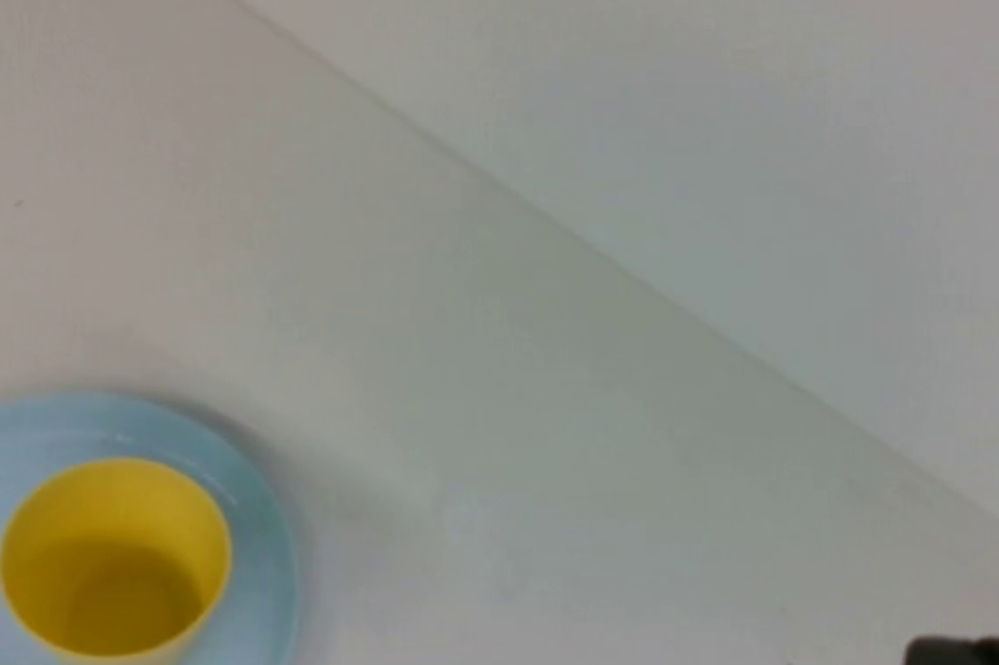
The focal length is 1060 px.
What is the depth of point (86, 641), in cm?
44.0
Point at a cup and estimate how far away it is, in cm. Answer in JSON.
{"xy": [118, 557], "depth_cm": 45.2}
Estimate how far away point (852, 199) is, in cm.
51.6
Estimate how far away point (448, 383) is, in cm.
54.3
